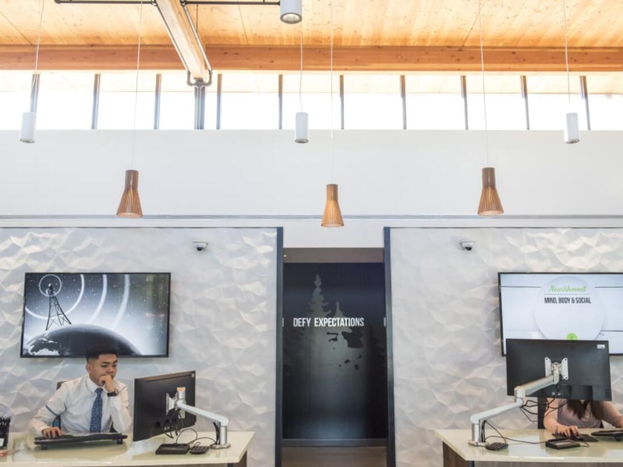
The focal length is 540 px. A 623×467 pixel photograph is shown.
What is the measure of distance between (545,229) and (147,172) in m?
4.34

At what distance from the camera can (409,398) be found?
553cm

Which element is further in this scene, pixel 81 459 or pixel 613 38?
pixel 613 38

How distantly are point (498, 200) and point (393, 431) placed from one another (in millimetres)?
2757

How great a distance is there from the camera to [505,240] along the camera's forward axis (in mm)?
5741

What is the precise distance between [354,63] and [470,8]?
1.35 metres

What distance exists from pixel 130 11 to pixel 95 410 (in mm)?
3815

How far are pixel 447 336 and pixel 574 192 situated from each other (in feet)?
7.00

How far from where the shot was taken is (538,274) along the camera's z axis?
5612mm

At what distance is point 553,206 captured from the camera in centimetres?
587

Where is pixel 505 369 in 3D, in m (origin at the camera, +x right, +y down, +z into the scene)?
(1.99, 1.39, 5.53)

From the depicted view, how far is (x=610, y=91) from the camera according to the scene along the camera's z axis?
6409 millimetres

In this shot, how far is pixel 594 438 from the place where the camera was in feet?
11.7

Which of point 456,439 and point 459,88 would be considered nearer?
point 456,439

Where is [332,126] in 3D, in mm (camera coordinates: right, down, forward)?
(240, -1209, 6133)

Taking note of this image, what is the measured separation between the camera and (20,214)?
5879 mm

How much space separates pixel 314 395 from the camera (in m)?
5.80

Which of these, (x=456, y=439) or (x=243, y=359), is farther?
(x=243, y=359)

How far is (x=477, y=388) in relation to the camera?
5.51m

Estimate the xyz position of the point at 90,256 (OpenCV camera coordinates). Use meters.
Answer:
(-2.31, 0.24, 5.74)

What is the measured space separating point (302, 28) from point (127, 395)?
3.97 m
